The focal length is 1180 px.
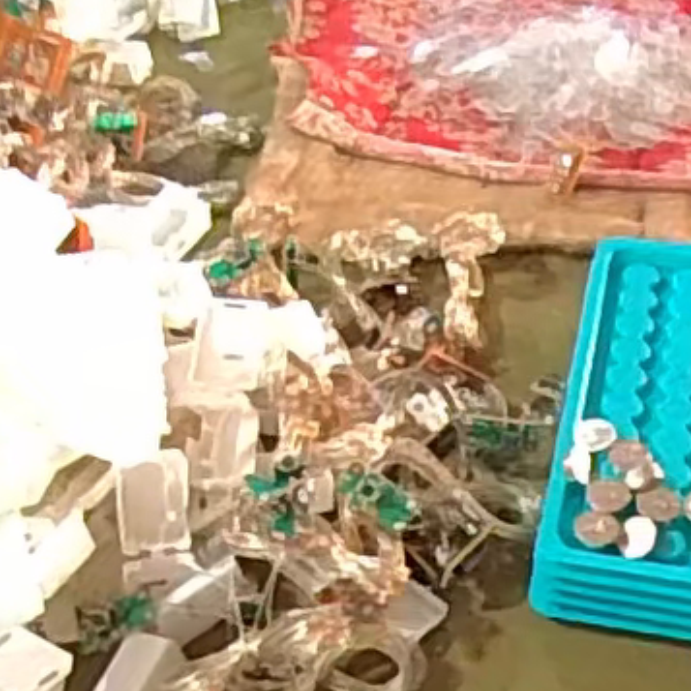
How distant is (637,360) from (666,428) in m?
0.028

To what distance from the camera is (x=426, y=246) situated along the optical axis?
1.334 feet

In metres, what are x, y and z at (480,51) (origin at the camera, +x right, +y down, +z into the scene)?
(0.058, -0.126, 0.507)

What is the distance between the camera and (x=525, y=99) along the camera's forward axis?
479mm

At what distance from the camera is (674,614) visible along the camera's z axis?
11.81 inches

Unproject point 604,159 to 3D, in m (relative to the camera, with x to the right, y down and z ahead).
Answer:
(0.098, -0.070, 0.442)

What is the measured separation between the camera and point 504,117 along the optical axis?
0.473 m

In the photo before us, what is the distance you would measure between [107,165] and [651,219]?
208mm

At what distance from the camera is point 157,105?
504 millimetres

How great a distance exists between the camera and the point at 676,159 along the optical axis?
0.440 meters

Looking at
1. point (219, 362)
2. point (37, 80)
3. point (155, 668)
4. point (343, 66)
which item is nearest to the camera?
point (155, 668)

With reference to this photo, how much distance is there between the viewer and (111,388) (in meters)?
0.326

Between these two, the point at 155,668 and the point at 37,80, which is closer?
the point at 155,668

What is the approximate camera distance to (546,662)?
31.2 centimetres

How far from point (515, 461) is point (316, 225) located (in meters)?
0.128

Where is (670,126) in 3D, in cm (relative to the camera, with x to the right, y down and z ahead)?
(12.8, -8.6, 46.0)

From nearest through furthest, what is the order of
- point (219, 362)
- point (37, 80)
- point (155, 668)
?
1. point (155, 668)
2. point (219, 362)
3. point (37, 80)

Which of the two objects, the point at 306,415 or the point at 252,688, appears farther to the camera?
the point at 306,415

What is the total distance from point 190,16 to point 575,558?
13.89 inches

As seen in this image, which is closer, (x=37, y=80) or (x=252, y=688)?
(x=252, y=688)

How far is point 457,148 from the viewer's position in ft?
1.516

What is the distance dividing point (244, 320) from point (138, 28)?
0.267 metres

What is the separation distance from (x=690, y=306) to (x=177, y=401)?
0.529 feet
